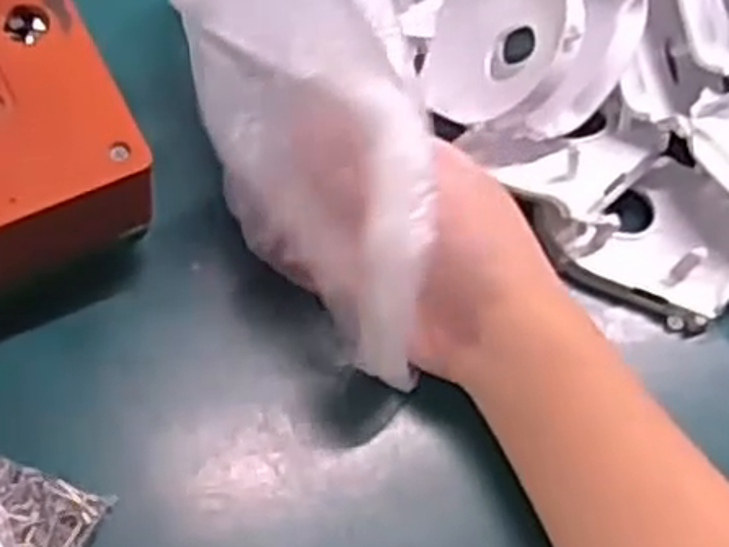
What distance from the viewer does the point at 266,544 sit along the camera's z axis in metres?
0.388

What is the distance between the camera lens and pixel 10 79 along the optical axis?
0.373 meters

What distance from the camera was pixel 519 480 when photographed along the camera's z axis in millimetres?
402

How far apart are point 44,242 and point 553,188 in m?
0.203

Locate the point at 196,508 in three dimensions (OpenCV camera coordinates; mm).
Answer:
(-64, 88, 389)

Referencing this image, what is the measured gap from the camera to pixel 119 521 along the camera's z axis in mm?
381

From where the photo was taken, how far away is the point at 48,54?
38.0 centimetres

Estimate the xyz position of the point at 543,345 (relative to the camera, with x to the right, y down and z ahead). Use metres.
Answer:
(0.057, 0.025, 0.374)

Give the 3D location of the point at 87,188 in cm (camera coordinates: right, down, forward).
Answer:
(-9.8, -3.0, 36.4)

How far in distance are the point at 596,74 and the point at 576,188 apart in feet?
0.146

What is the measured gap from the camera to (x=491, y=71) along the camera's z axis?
0.453 meters

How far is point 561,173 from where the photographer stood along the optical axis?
0.442 metres

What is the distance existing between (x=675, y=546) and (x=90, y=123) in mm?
239

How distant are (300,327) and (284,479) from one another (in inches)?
2.56

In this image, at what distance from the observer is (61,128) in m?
0.369

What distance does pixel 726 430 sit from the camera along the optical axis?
1.454 feet

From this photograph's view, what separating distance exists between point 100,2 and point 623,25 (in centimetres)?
22.0
